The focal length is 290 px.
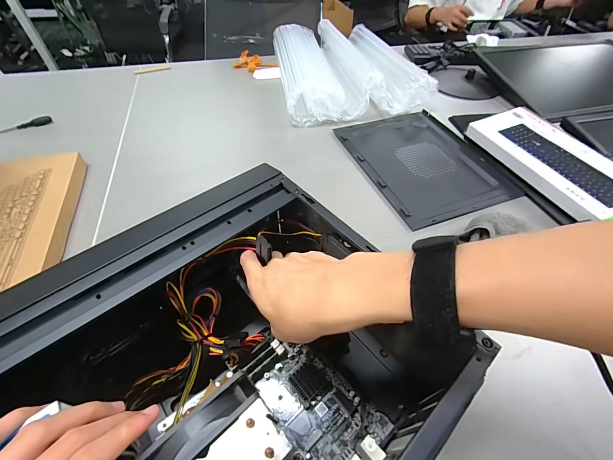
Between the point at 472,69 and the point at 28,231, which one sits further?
the point at 472,69

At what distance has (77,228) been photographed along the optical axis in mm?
488

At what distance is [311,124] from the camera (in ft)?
2.34

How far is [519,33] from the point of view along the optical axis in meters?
1.32

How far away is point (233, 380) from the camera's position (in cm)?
21.0

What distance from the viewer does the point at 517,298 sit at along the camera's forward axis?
12.4cm

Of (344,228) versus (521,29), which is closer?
(344,228)

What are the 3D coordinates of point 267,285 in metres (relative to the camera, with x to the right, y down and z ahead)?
(-0.032, 0.046, 0.241)

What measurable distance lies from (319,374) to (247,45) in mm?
1167

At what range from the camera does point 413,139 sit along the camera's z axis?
69.7 cm

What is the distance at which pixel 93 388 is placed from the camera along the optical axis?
0.31 m

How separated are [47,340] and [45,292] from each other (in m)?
0.04

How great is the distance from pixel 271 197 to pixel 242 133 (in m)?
0.58

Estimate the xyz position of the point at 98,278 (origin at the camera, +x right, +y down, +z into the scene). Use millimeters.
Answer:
(-179, 42, 247)

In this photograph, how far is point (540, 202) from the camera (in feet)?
1.76

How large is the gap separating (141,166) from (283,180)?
0.47 meters

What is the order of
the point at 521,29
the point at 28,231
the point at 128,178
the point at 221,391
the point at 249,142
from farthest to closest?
the point at 521,29
the point at 249,142
the point at 128,178
the point at 28,231
the point at 221,391

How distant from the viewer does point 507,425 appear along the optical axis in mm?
324

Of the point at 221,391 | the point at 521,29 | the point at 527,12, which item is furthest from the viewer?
the point at 527,12

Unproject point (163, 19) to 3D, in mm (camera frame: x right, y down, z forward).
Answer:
(-782, -1151, 1573)

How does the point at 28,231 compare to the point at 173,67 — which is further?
the point at 173,67

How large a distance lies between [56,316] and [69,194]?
384mm

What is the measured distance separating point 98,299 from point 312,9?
1207mm
